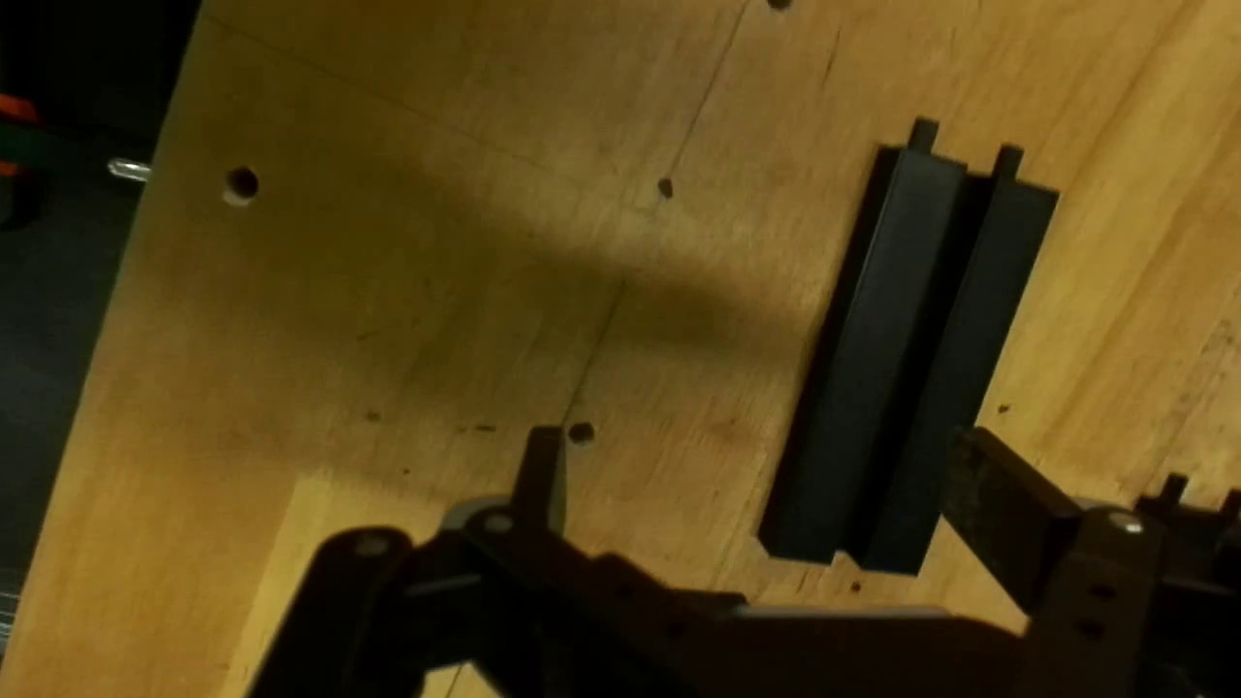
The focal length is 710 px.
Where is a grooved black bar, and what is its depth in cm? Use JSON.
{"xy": [868, 335], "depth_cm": 25.3}
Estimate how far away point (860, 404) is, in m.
0.26
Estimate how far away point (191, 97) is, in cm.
20.4
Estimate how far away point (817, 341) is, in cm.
26.0
